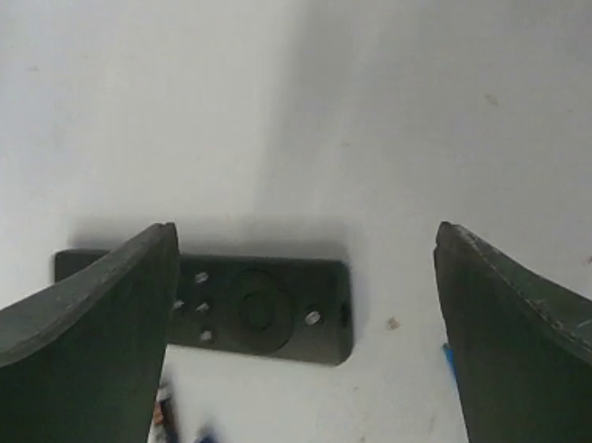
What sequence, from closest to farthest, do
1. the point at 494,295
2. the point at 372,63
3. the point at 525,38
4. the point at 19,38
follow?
the point at 494,295 → the point at 525,38 → the point at 372,63 → the point at 19,38

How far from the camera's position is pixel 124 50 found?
0.27m

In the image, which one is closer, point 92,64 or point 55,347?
point 55,347

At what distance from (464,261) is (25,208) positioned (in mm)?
261

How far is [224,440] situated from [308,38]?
0.17m

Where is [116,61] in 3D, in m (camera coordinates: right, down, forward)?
(-0.083, -0.074, 0.277)

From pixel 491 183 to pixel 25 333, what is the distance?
0.16 metres

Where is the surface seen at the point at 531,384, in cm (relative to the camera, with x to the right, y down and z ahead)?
(3.3, 2.3, 8.8)

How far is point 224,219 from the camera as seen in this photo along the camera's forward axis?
10.11 inches

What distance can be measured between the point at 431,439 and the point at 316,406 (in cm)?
4.6

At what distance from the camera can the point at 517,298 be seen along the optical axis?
0.317 ft

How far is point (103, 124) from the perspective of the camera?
11.21 inches

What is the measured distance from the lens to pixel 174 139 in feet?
0.87

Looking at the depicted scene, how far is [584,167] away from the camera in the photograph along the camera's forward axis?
0.612ft

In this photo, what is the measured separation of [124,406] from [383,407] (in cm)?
14.0

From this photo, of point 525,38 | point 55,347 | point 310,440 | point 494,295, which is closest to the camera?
point 55,347

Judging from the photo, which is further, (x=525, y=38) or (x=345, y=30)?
(x=345, y=30)

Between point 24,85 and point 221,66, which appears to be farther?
point 24,85

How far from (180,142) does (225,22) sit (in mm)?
55

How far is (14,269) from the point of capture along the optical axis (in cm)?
32.8

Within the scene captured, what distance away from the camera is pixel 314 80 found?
22.9 cm

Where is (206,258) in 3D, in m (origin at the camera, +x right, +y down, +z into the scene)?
(-0.036, 0.014, 0.249)

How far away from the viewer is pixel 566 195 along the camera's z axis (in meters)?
0.19
